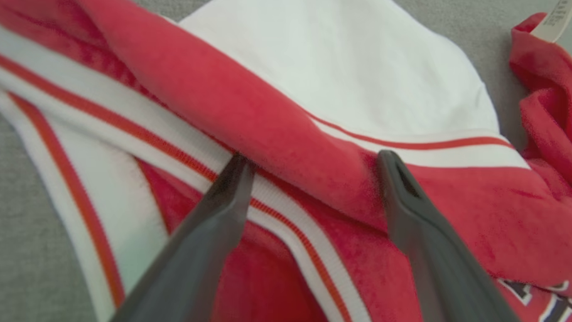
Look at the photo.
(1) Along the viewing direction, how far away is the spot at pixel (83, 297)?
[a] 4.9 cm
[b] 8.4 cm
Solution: [b] 8.4 cm
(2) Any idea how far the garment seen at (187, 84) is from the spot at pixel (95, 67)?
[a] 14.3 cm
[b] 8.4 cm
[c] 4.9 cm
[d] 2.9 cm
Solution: [d] 2.9 cm
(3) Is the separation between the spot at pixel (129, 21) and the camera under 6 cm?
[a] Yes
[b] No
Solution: [b] No
